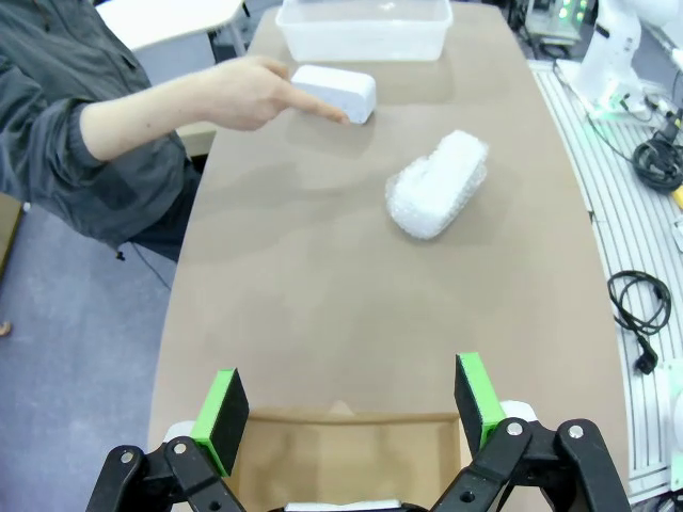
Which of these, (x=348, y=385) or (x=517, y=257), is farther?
(x=517, y=257)

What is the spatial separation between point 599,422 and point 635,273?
0.351m

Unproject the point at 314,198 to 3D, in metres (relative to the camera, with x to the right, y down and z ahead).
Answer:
(-0.042, -0.089, 0.546)

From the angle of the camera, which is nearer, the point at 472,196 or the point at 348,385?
the point at 348,385

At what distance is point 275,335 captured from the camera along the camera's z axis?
459 millimetres

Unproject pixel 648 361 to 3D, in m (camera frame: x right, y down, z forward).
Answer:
(0.504, 0.164, 0.485)

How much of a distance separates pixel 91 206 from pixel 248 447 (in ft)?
1.566

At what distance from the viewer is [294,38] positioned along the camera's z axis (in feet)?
2.084

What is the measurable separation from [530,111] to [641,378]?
0.508 metres

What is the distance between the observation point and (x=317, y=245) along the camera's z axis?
51.1cm

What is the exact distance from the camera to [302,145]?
0.596m

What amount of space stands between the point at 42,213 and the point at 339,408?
7.866 feet

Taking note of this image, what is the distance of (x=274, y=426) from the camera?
410mm

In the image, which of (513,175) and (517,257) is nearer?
(517,257)

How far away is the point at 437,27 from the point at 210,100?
456mm

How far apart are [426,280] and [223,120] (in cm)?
30.3

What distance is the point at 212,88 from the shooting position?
1.148ft

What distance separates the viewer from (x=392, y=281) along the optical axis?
1.574ft

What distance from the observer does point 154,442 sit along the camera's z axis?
0.406m

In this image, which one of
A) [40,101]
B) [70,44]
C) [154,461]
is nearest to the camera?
[154,461]

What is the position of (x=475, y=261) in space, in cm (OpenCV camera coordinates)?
(17.0, 0.0, 48.1)

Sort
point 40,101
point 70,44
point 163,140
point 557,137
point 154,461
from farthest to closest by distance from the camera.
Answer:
point 163,140
point 557,137
point 70,44
point 40,101
point 154,461

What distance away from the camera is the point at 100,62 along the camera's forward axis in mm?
483
